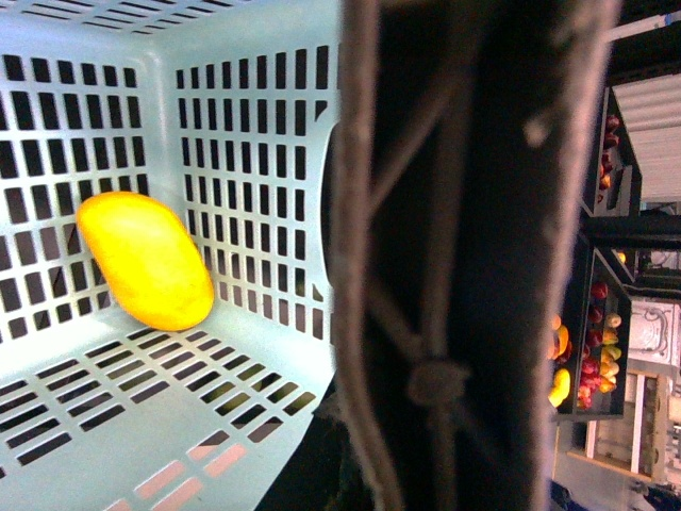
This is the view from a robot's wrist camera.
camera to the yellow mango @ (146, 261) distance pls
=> 25.7 cm.
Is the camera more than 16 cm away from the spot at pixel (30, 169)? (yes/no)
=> Yes.
